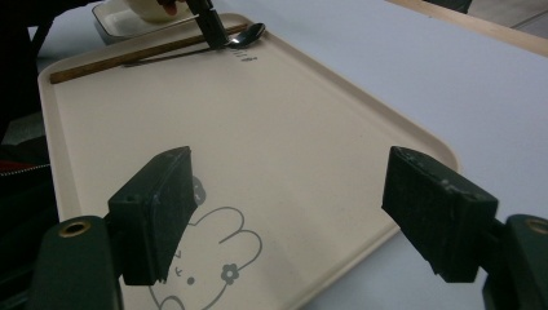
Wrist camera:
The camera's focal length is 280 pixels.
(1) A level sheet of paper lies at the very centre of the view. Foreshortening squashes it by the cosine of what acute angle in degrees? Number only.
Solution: 43
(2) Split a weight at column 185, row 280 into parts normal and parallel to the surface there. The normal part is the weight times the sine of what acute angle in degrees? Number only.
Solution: 89
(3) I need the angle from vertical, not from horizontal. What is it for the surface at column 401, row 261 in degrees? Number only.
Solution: 90
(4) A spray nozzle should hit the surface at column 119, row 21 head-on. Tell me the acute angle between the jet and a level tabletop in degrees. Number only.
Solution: 88
